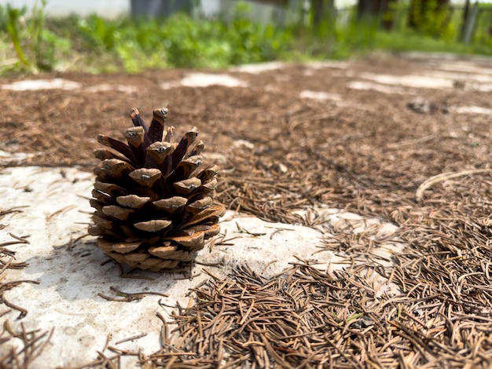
Query: Edge to edge, how wide is the pine cone?
Result: 2 in
Query: Camera-to-pine cone range?
Result: 8 in
